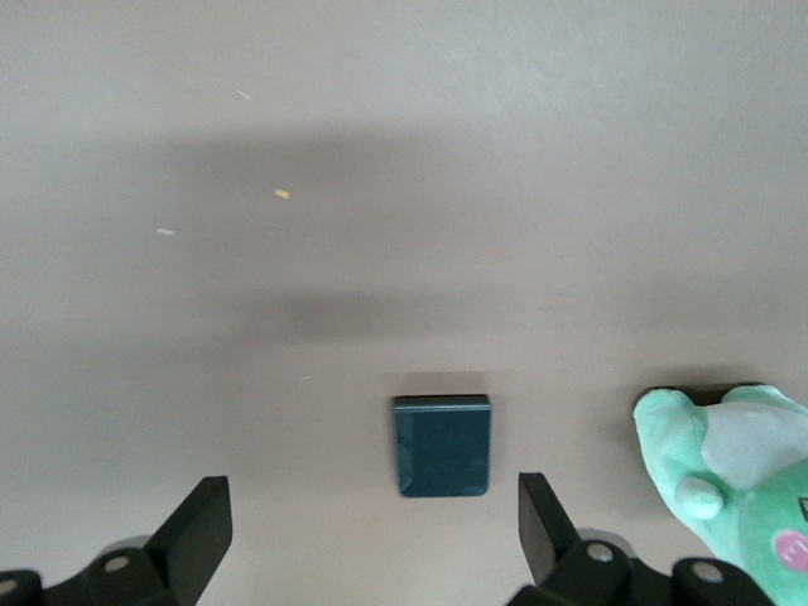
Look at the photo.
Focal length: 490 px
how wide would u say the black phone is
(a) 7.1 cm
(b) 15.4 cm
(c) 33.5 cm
a
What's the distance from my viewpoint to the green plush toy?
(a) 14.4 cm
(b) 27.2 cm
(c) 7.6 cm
b
